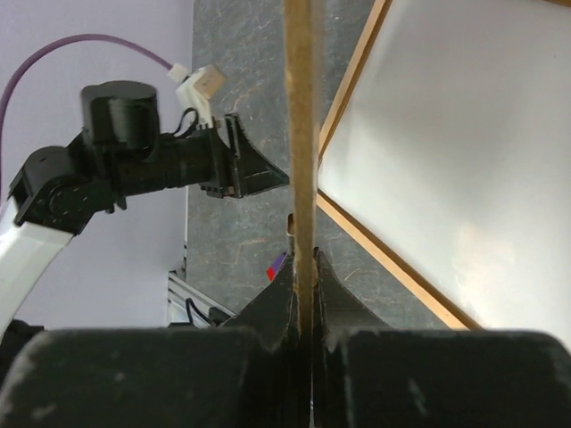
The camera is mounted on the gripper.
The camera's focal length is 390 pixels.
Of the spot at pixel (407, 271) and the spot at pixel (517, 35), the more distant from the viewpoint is the spot at pixel (407, 271).
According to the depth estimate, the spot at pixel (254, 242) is 71 cm from the camera.
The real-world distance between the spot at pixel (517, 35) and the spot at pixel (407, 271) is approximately 28 cm.
